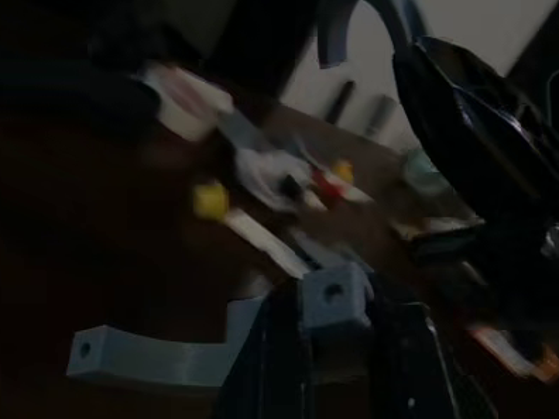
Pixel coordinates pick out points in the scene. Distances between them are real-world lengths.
**Question:** If I drew a straight line from the spot at <356, 336> to the spot at <212, 219>, how long would it be? Reply in plain English.
**Answer:** Between the spot at <356, 336> and the spot at <212, 219>, the distance is 13.6 inches.

**Question:** Tell me how far into the scene the spot at <349, 229> sits, measured from the camera. Reply in plain English.
**Answer:** The camera sees the spot at <349, 229> at a depth of 21.8 inches.

**Question:** If I drew a straight line from the spot at <357, 316> to the spot at <349, 229>, how long would it be? Reply in plain English.
**Answer:** The direct distance between the spot at <357, 316> and the spot at <349, 229> works out to 18.4 inches.

